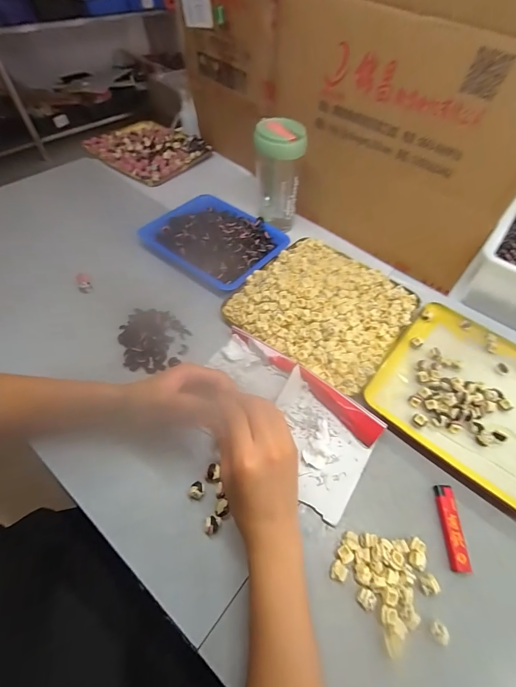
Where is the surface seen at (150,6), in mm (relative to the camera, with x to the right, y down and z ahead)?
(-620, -2013, 1914)

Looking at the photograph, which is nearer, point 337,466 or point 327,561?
point 327,561

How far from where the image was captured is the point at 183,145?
739 mm

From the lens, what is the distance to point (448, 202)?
0.454 m

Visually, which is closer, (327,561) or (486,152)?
(327,561)

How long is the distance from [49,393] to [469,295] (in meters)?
0.599

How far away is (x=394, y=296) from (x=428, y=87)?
0.928ft

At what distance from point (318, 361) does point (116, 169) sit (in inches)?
24.93

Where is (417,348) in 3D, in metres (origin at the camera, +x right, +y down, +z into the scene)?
(0.239, 0.007, 0.446)

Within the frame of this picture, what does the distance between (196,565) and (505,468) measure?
0.360 metres

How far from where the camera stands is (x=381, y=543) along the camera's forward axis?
306mm

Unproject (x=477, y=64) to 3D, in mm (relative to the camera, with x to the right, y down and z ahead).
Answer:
(271, -344, 357)

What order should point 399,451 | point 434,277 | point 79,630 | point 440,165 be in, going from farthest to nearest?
1. point 434,277
2. point 440,165
3. point 399,451
4. point 79,630

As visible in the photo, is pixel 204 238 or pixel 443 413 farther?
pixel 204 238

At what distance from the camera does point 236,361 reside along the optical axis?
1.436 ft

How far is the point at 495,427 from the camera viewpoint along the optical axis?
0.370 metres

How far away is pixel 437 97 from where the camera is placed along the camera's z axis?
0.400m

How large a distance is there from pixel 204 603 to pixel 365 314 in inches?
15.24

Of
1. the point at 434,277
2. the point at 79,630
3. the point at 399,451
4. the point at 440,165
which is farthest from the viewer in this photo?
the point at 434,277

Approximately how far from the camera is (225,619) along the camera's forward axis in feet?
0.966

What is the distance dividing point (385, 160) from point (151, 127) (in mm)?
601

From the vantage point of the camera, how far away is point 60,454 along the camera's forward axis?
35.9cm

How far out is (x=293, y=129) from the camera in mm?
482
